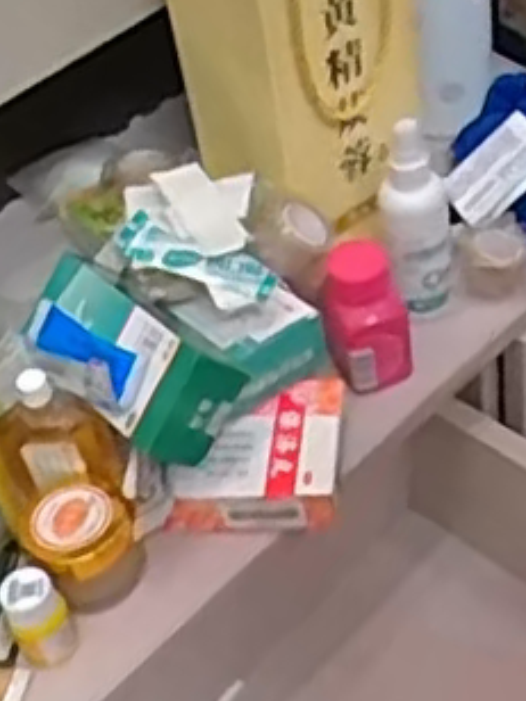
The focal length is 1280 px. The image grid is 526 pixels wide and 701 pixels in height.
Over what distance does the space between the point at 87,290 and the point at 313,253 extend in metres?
0.124

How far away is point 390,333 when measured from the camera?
0.705 metres

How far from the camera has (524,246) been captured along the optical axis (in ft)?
2.507

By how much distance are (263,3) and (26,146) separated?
362 millimetres

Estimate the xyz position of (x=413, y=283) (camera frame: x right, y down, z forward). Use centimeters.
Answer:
(8.7, -3.9, 73.8)

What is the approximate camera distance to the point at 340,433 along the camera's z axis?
68.8 cm

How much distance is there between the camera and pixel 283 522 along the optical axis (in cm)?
66.3

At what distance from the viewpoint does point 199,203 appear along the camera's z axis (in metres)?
0.708

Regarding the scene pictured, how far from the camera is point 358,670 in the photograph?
78.3 cm

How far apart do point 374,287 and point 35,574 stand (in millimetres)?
229

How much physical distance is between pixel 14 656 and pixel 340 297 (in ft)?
0.809

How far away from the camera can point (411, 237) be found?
0.720 meters

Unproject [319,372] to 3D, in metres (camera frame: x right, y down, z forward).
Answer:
(0.031, 0.012, 0.703)

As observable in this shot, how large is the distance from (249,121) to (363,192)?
0.288ft

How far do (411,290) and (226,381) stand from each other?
0.159 meters

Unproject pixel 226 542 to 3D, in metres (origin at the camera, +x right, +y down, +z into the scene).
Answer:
(-0.019, 0.102, 0.685)

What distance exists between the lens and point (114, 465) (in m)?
0.678

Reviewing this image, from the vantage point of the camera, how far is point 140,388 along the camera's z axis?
2.081ft
